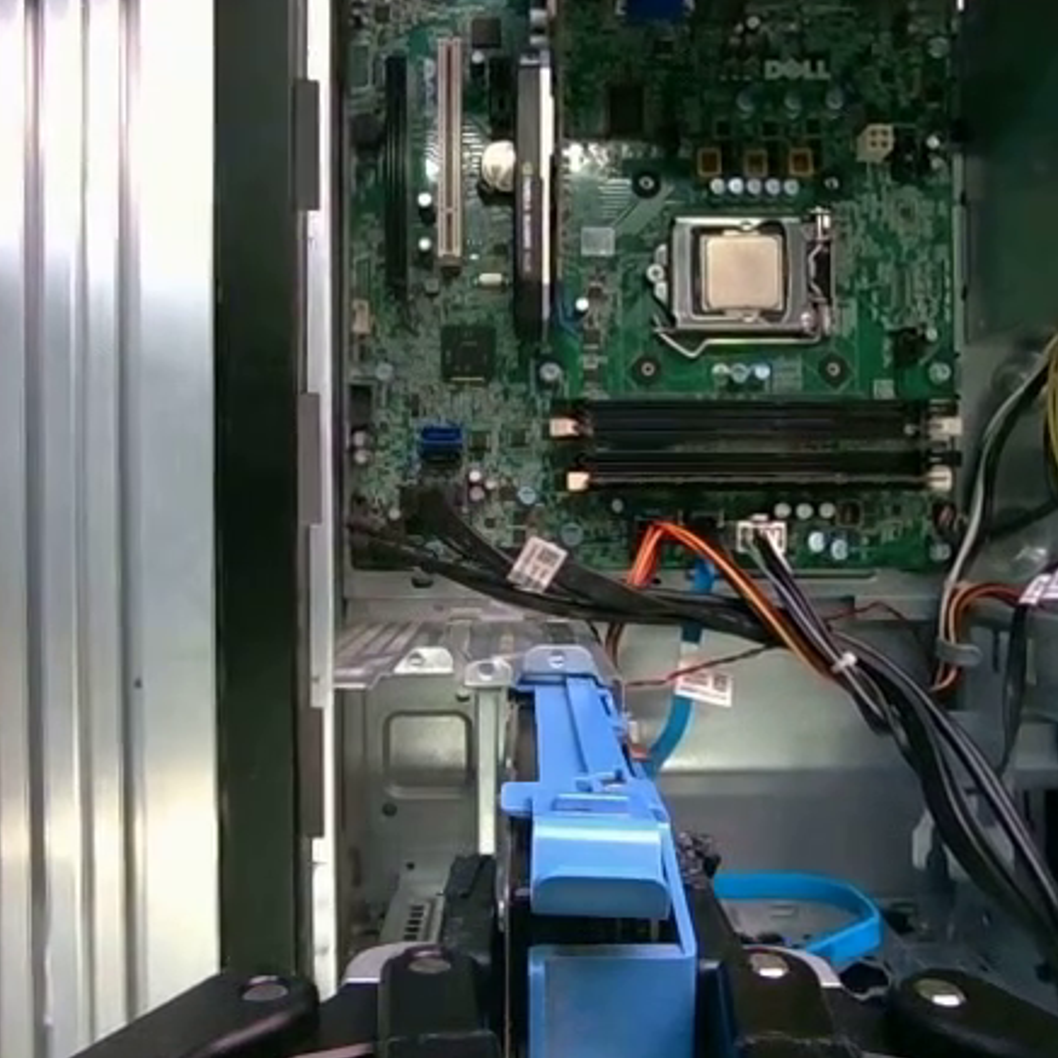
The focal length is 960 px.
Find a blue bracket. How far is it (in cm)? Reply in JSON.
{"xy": [613, 1005], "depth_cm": 12.4}
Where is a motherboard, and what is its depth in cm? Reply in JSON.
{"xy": [652, 243], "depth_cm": 38.2}
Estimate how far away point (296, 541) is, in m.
0.227
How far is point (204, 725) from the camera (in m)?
0.404
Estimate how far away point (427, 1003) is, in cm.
10.6
